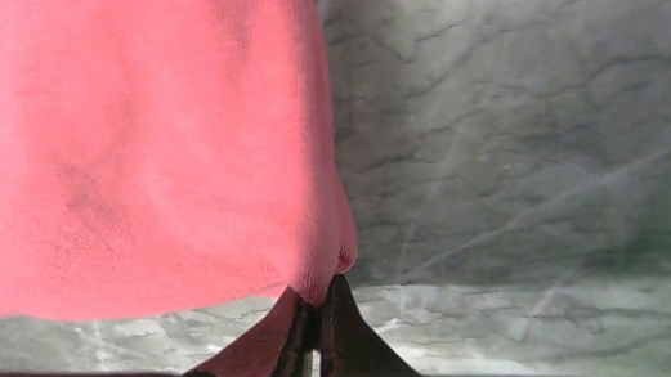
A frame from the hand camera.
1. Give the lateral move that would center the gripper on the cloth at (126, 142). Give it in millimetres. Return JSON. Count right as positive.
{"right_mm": -47}
